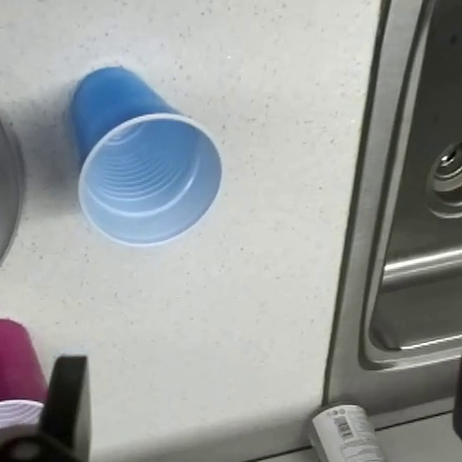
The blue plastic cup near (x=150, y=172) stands 0.119 meters high.
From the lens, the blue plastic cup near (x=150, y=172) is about 0.482 meters away.
